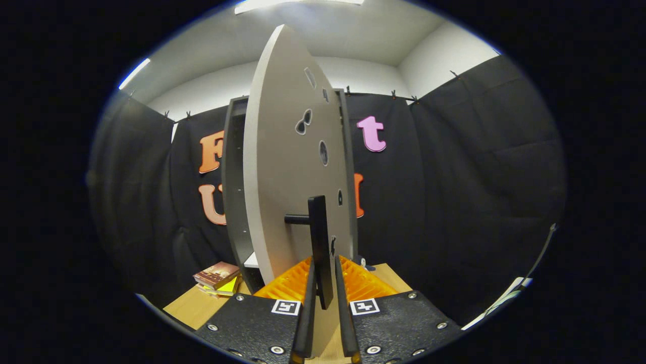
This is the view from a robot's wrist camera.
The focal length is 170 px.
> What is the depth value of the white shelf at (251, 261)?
45.2 centimeters
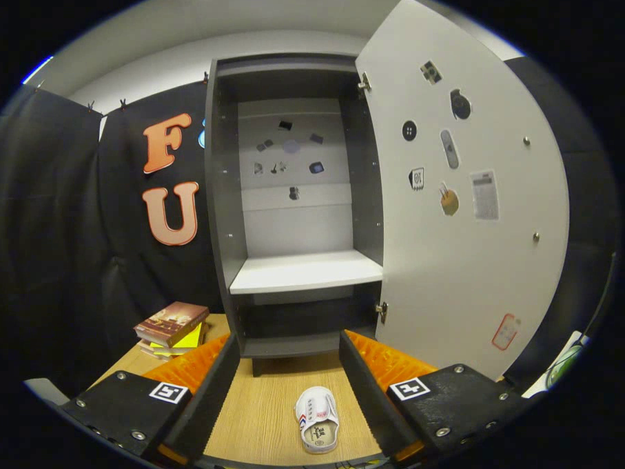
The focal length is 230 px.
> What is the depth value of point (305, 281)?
45.0 centimeters
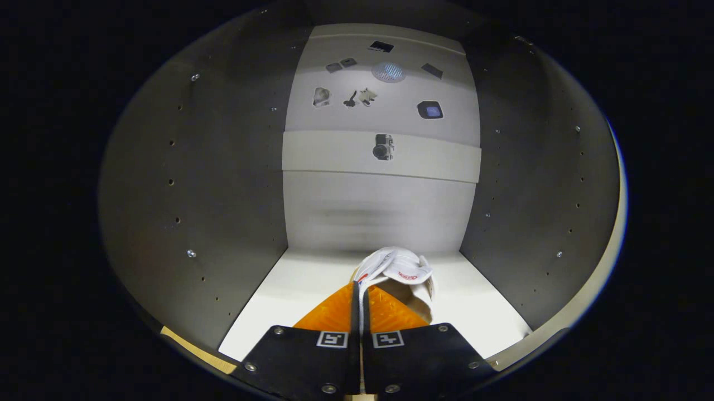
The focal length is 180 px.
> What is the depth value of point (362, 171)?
27.4 centimeters
